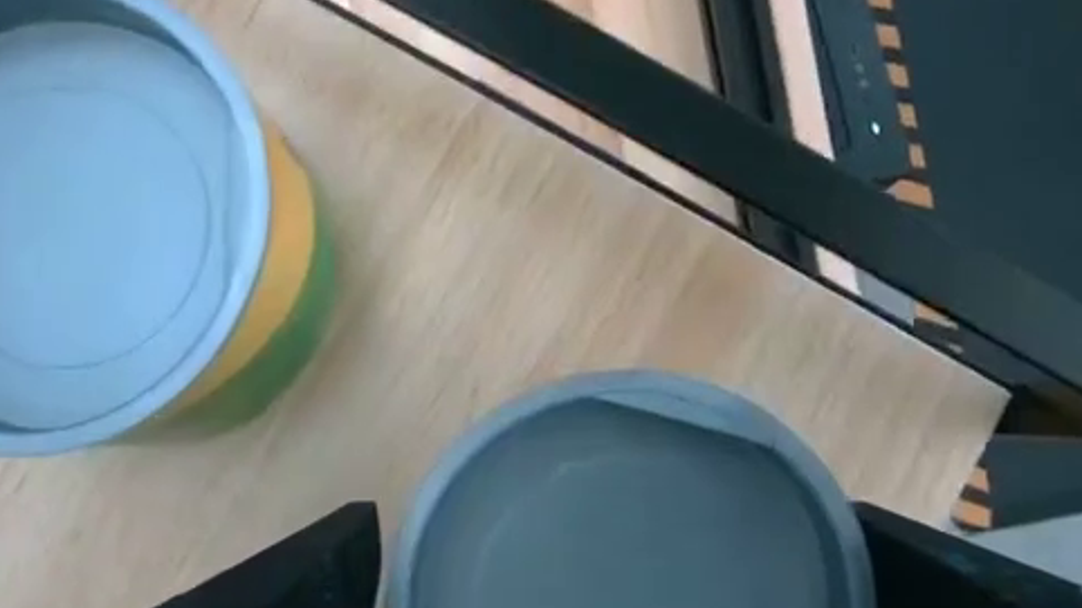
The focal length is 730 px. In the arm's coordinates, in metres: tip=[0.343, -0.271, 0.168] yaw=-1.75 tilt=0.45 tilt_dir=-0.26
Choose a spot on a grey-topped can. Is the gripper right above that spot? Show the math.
Grey-topped can: pixel (627, 584)
Going straight down, the gripper lands at: (622, 530)
Gap right in the picture ≈ 0.000 m
Gap up in the picture ≈ -0.007 m
Picture right, in the arm's axes = (cos(yaw), sin(yaw)) = (cos(-1.75), sin(-1.75)) = (-0.178, -0.984)
Picture up, in the arm's axes = (-sin(yaw), cos(yaw)) = (0.984, -0.178)
Move = gap right · picture right + gap up · picture up = 0.000 · (-0.178, -0.984) + (-0.007) · (0.984, -0.178) = (-0.007, 0.001) m
New position = tip + move = (0.343, -0.271) + (-0.007, 0.001) = (0.336, -0.270) m
Distance to move = √((-0.007)² + 0.001²) = 0.007 m
Lined up (within 0.02 m)? 0.007 < 0.02, so yes
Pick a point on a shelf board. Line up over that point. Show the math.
Shelf board: pixel (512, 243)
Going straight down, the gripper lands at: (622, 530)
Gap right in the picture ≈ -0.017 m
Gap up in the picture ≈ 0.051 m
Picture right, in the arm's axes = (cos(yaw), sin(yaw)) = (cos(-1.75), sin(-1.75)) = (-0.178, -0.984)
Picture up, in the arm's axes = (-sin(yaw), cos(yaw)) = (0.984, -0.178)
Move = gap right · picture right + gap up · picture up = -0.017 · (-0.178, -0.984) + 0.051 · (0.984, -0.178) = (0.053, 0.008) m
New position = tip + move = (0.343, -0.271) + (0.053, 0.008) = (0.396, -0.263) m
Distance to move = √(0.053² + 0.008²) = 0.054 m
Already lined up (within 0.02 m)? 0.054 ≥ 0.02, so no
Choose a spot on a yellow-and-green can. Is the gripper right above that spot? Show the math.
Yellow-and-green can: pixel (37, 209)
Going straight down, the gripper lands at: (622, 530)
Gap right in the picture ≈ -0.084 m
Gap up in the picture ≈ 0.046 m
Picture right, in the arm's axes = (cos(yaw), sin(yaw)) = (cos(-1.75), sin(-1.75)) = (-0.178, -0.984)
Picture up, in the arm's axes = (-sin(yaw), cos(yaw)) = (0.984, -0.178)
Move = gap right · picture right + gap up · picture up = -0.084 · (-0.178, -0.984) + 0.046 · (0.984, -0.178) = (0.060, 0.074) m
New position = tip + move = (0.343, -0.271) + (0.060, 0.074) = (0.403, -0.197) m
Distance to move = √(0.060² + 0.074²) = 0.095 m
Lined up (within 0.02 m)? 0.095 ≥ 0.02, so no
